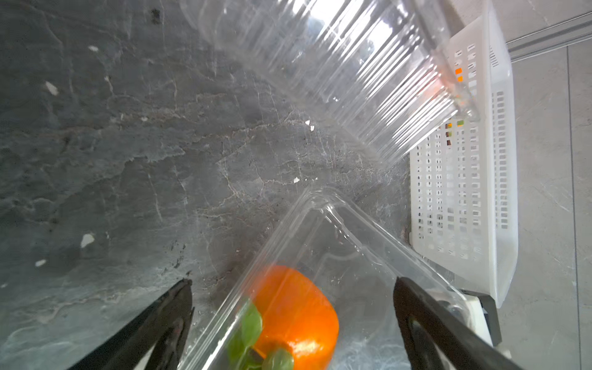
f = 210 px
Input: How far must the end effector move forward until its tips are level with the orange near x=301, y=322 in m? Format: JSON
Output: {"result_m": 0.011}
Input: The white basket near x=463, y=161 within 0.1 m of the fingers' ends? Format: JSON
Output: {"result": false}
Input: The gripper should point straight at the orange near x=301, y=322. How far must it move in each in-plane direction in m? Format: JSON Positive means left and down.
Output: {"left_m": -0.004, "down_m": 0.040}
